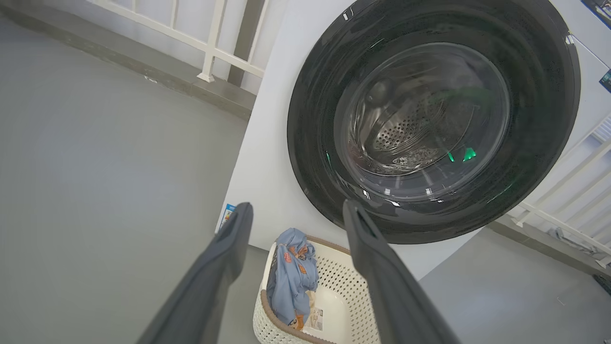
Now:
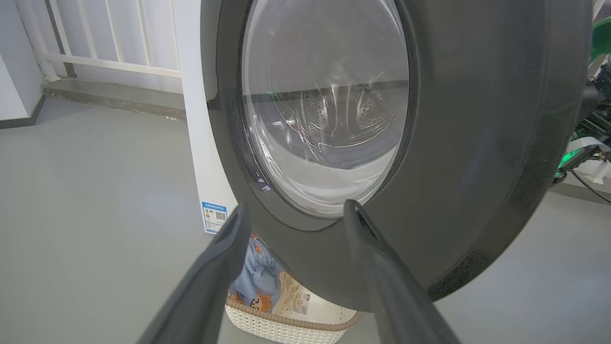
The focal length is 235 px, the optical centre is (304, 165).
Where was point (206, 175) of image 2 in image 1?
[247, 178]
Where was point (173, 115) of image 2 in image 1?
[153, 77]
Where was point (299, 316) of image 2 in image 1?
[316, 332]
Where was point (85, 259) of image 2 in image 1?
[63, 254]
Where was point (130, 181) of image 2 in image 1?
[109, 153]
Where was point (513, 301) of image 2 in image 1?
[470, 321]
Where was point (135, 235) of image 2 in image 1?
[126, 227]
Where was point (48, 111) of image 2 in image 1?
out of view
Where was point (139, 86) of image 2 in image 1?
[114, 30]
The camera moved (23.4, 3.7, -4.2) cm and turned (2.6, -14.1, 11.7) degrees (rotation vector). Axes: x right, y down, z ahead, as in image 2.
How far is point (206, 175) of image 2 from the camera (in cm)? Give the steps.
Same point in image 1: (247, 178)
Lens distortion: small
With the camera's turn undone = (247, 178) rotated by (-2.6, 14.1, -11.7) degrees = (310, 193)
Disparity in x = 310 - 206 = 104 px
Pixels from centre = 310 - 304 = 6 px
Depth = (focal length × move right - pixels from centre × move ahead) / disparity = (235 × 23.4 - 6 × (-4.2)) / 104 = (5499 - (-25.2)) / 104 = 5524.2 / 104 = 53.1 cm
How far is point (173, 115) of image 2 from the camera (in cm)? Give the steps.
Same point in image 1: (153, 77)
Lens distortion: small
With the camera's turn undone = (153, 77) rotated by (-2.6, 14.1, -11.7) degrees = (215, 121)
Disparity in x = 215 - 173 = 42 px
Pixels from centre = 215 - 304 = -89 px
Depth = (focal length × move right - pixels from centre × move ahead) / disparity = (235 × 23.4 - (-89) × (-4.2)) / 42 = (5499 - 373.8) / 42 = 5125.2 / 42 = 122.0 cm
